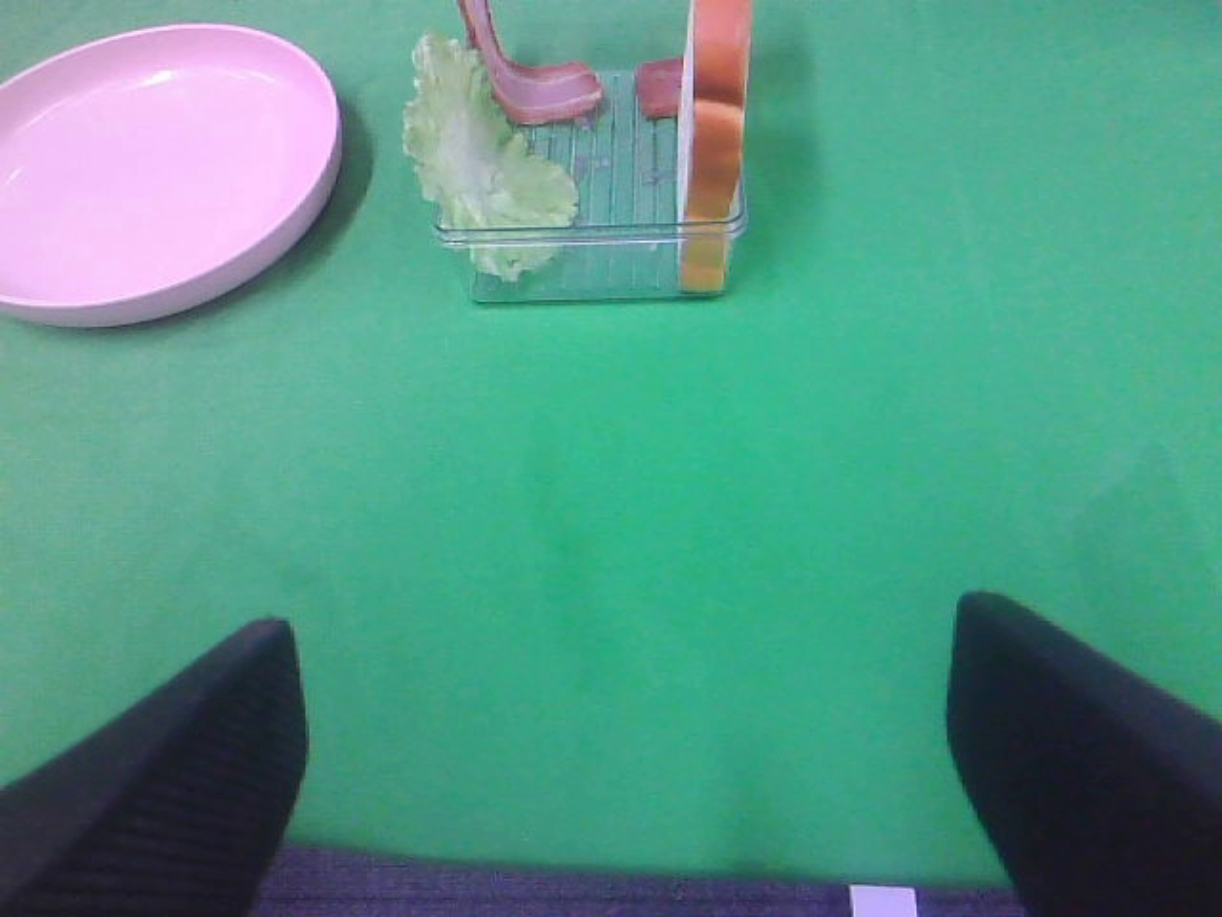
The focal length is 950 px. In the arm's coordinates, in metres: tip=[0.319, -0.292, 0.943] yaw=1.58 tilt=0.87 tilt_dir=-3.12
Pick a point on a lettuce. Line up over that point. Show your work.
Lettuce: at (482, 169)
Where the gripper would land: (609, 843)
Gap right in the picture ≈ -0.057 m
Gap up in the picture ≈ 0.290 m
Picture right, in the arm's axes = (cos(yaw), sin(yaw)) = (cos(1.58), sin(1.58)) = (-0.009, 1.000)
Picture up, in the arm's axes = (-sin(yaw), cos(yaw)) = (-1.000, -0.009)
Move = gap right · picture right + gap up · picture up = -0.057 · (-0.009, 1.000) + 0.290 · (-1.000, -0.009) = (-0.289, -0.060) m
New position = tip + move = (0.319, -0.292) + (-0.289, -0.060) = (0.030, -0.352) m
Length of the move = √((-0.289)² + (-0.060)²) = 0.295 m
Lined up already (within 0.02 m)? 0.295 ≥ 0.02, so no
